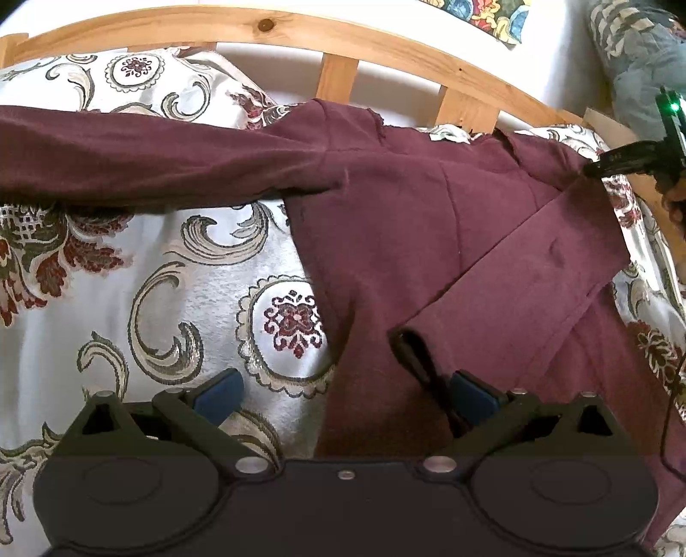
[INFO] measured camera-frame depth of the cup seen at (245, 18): Not in view
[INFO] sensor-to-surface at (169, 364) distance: 0.140 m
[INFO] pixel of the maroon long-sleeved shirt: (408, 223)
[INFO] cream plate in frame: No
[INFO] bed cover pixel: (170, 274)
